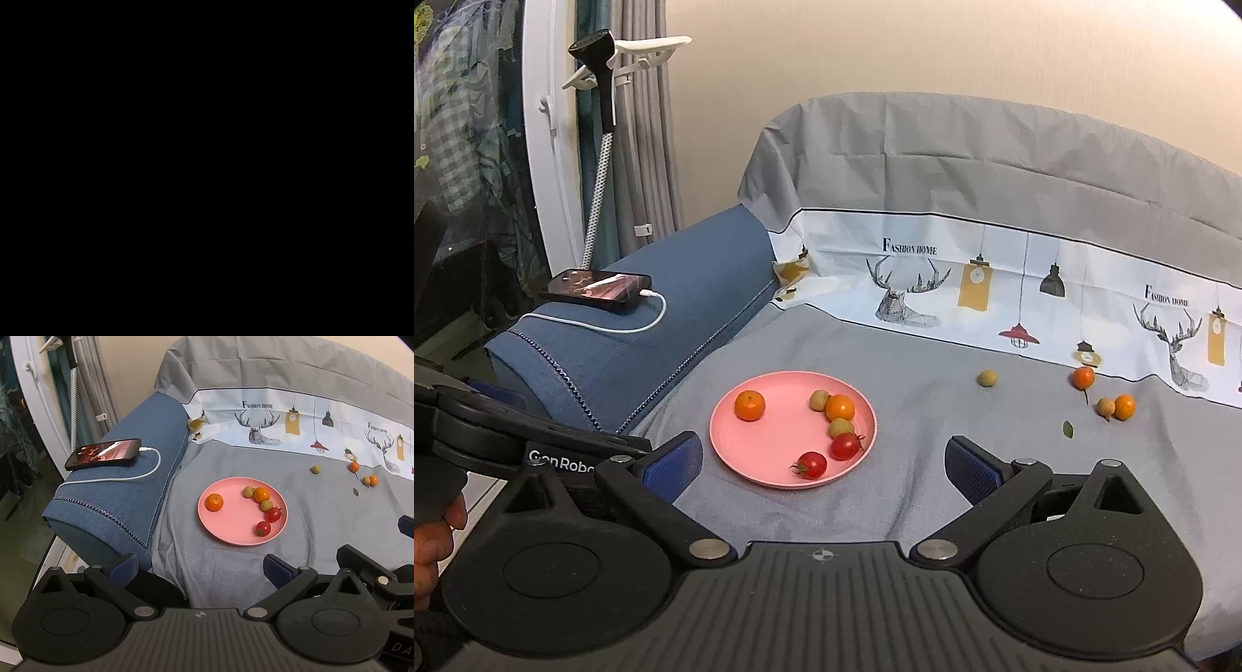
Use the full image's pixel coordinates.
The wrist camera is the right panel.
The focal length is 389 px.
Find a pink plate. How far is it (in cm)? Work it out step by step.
Pixel: (766, 455)
Opposite edges: (709, 429), (876, 429)
Span in pixels = 876 - 709 = 167 px
Physical span ~ 20.1 cm
Distance = focal length * physical span / span in pixels = 389 * 20.1 / 167 = 46.8 cm
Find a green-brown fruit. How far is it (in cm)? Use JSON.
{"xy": [987, 377], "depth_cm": 54.6}
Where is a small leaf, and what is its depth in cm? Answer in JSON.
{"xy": [1068, 429], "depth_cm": 45.8}
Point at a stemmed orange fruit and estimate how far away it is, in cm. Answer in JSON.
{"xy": [1083, 377], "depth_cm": 51.7}
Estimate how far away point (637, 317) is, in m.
0.443
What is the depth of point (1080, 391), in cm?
52.1
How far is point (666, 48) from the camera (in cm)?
61.0
